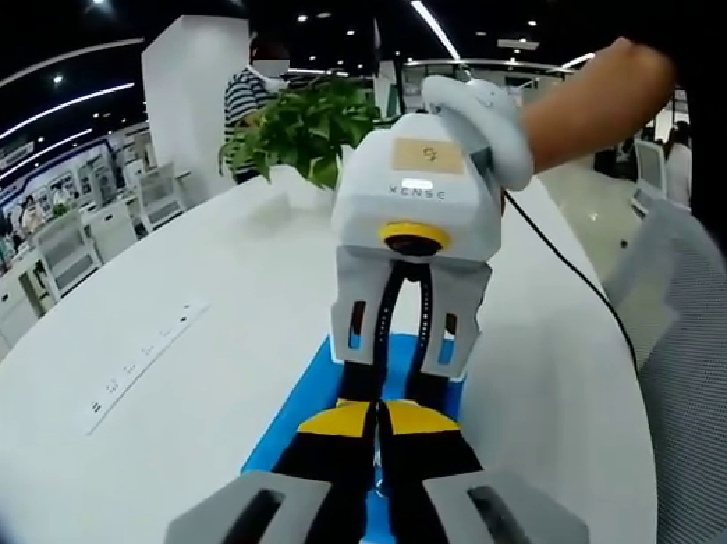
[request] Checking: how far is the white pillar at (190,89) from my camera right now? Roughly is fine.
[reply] 2.16 m
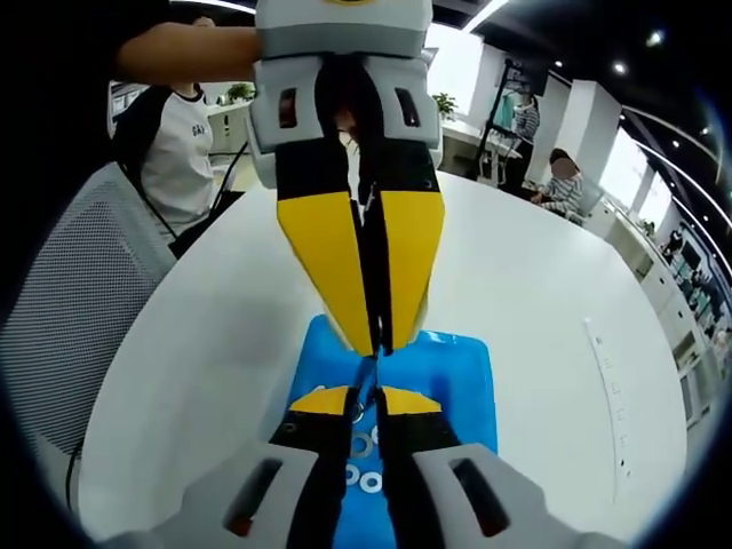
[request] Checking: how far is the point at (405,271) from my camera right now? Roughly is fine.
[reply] 0.07 m
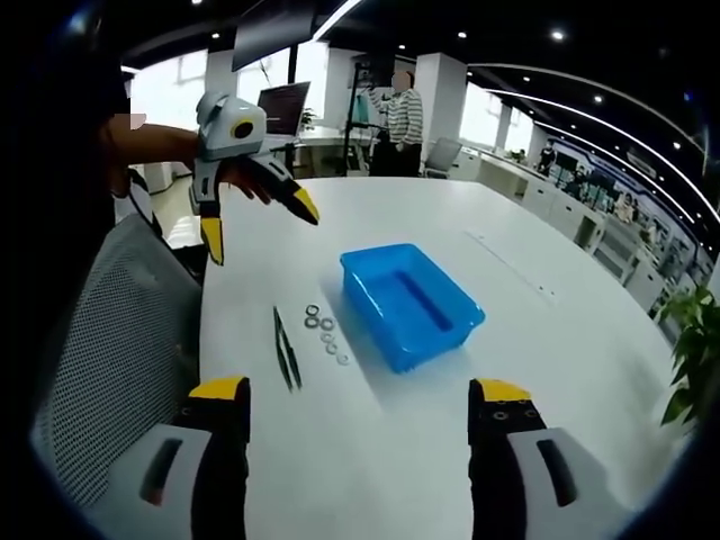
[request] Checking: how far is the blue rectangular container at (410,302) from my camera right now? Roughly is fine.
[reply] 0.33 m
